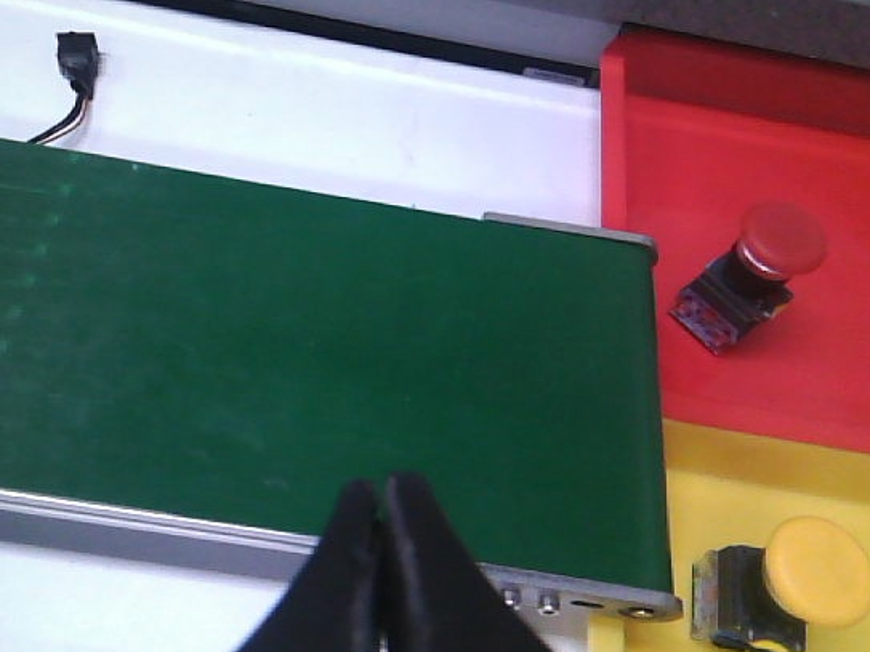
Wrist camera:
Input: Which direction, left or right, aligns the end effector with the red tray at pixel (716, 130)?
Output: right
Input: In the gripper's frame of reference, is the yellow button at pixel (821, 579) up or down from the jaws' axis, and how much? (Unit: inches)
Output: 4.2 inches down
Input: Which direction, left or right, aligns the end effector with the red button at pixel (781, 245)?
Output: right
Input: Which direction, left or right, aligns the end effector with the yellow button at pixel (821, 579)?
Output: right
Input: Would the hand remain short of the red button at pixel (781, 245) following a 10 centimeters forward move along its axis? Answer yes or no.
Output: yes
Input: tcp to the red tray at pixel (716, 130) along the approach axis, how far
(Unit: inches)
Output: approx. 15.8 inches
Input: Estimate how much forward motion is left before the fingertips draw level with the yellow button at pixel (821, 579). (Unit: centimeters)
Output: approx. 12.8 centimeters
